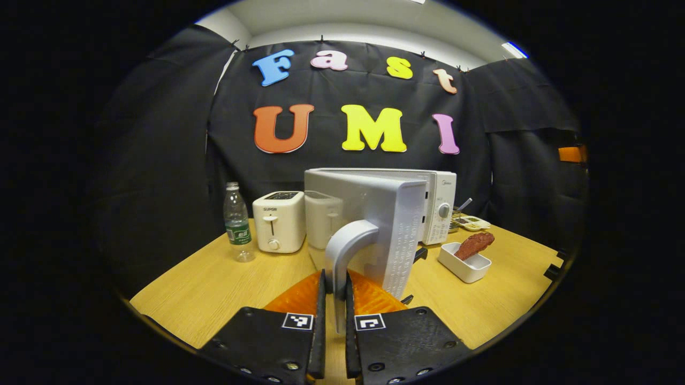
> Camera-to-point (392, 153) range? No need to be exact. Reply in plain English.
Around 32 inches.
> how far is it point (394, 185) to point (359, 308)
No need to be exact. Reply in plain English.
Close to 4 inches.
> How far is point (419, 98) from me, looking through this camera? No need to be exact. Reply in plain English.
Its depth is about 31 inches.
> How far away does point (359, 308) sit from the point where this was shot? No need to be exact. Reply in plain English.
Roughly 3 inches from the viewpoint.
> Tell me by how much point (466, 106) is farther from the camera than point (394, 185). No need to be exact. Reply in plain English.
27 inches.
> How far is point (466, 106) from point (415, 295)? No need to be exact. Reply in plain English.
Somewhere around 51 inches.
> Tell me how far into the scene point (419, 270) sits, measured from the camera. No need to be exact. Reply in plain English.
About 13 inches from the camera.
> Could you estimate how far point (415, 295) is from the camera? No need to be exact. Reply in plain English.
Roughly 9 inches from the viewpoint.
